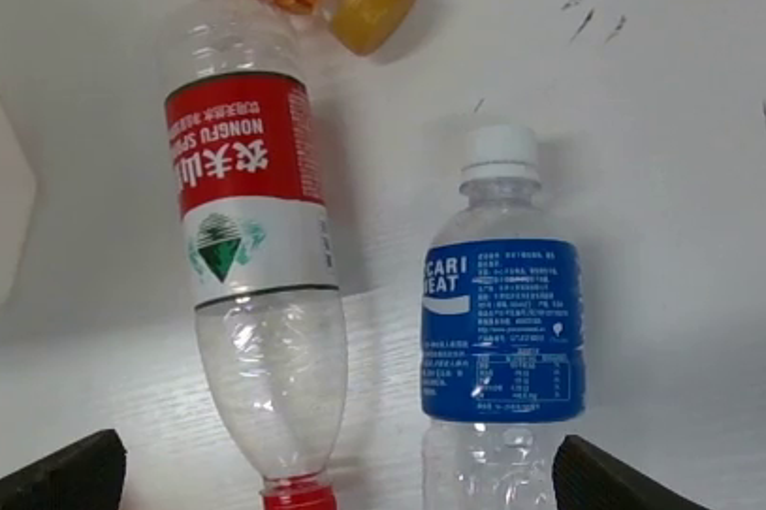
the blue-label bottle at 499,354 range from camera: 0.279 m.
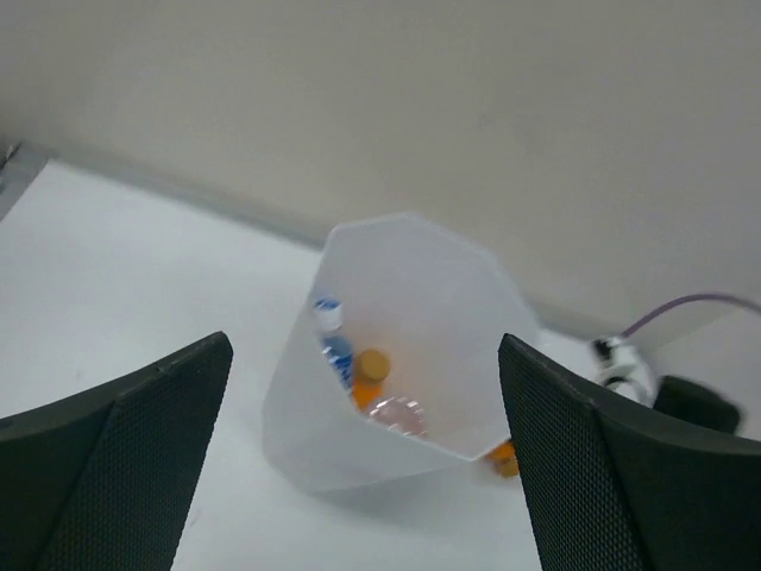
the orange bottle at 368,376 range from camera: 0.525 m.
